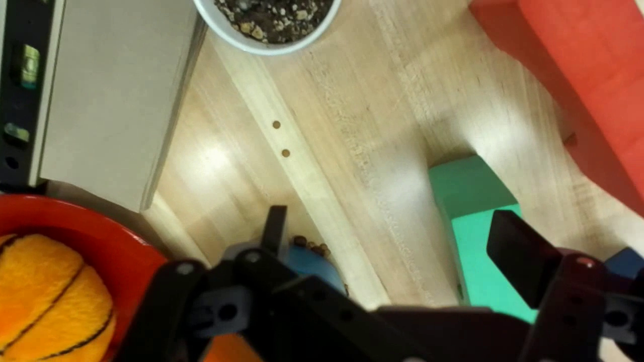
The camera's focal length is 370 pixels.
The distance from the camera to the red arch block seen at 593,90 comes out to 17.0 cm.
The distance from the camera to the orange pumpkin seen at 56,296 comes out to 27.2 cm.
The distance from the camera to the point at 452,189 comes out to 23.5 cm.
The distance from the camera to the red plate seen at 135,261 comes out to 32.9 cm.
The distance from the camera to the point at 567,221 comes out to 28.2 cm.
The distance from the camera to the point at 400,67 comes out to 24.4 cm.
